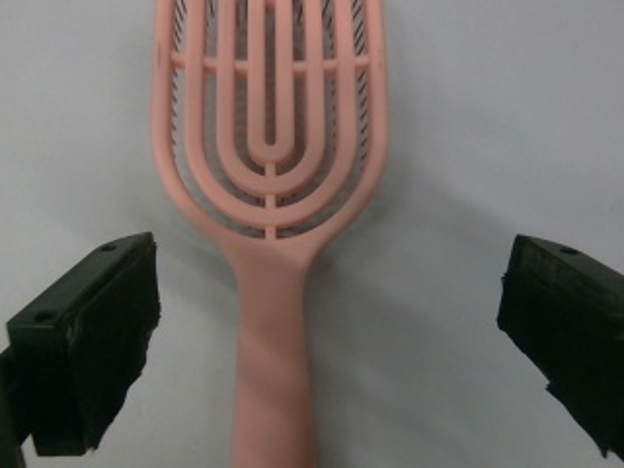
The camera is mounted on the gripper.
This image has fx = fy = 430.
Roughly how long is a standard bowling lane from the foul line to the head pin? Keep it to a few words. About 18 metres (60 feet)
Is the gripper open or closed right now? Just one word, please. Open
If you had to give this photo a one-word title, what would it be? Hairbrush
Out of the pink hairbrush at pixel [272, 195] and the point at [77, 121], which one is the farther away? The point at [77, 121].
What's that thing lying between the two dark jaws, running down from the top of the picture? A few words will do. A pink vented hairbrush
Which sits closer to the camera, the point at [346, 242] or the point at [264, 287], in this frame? The point at [264, 287].
